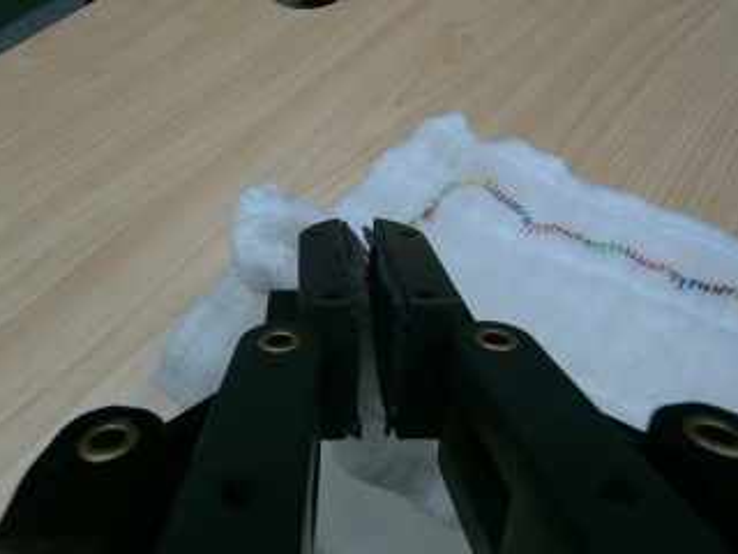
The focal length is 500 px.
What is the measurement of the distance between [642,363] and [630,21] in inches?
7.65

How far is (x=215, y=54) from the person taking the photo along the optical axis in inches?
9.87

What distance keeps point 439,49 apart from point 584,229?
121 millimetres

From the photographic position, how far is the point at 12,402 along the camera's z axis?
0.159 m

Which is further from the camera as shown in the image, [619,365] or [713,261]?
[713,261]

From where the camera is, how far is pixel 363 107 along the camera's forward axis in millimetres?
236

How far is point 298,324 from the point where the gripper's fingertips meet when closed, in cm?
3.6

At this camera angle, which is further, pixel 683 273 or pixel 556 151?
pixel 556 151

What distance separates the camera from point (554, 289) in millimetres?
192

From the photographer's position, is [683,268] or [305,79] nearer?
[683,268]

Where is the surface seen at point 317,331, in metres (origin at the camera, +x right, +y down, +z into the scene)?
(-0.009, 0.009, 0.081)

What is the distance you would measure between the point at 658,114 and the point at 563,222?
8.3 centimetres

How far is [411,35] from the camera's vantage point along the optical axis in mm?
263

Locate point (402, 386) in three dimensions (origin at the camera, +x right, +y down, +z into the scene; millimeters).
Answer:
(5, 18, 84)

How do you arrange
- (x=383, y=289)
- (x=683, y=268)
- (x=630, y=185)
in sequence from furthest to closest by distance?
(x=630, y=185), (x=683, y=268), (x=383, y=289)

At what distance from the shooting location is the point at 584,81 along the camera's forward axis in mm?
250

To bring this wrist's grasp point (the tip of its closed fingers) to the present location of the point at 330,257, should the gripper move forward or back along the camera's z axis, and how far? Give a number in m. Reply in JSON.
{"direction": "back", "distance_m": 0.018}

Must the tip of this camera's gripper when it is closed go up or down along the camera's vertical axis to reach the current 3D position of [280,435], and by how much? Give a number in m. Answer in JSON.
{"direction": "down", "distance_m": 0.016}

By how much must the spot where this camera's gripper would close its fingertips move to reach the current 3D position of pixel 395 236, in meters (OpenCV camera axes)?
(0.006, -0.010, -0.007)

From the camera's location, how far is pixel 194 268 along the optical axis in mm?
188

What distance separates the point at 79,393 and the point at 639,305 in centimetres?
20.0

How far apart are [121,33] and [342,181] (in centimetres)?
15.8

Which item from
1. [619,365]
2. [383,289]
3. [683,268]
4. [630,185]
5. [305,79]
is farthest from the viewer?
[305,79]

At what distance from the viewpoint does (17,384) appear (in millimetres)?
162

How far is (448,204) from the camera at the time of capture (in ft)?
0.686

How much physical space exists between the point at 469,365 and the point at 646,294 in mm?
149

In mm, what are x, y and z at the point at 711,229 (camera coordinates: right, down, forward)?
(134, -19, 208)
